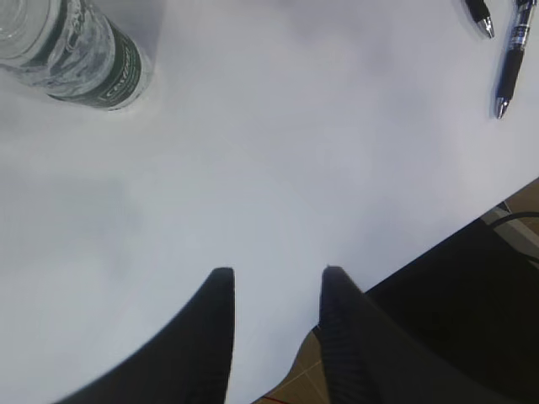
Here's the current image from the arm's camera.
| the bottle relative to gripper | Left 108 mm, up 63 mm and forward 120 mm |
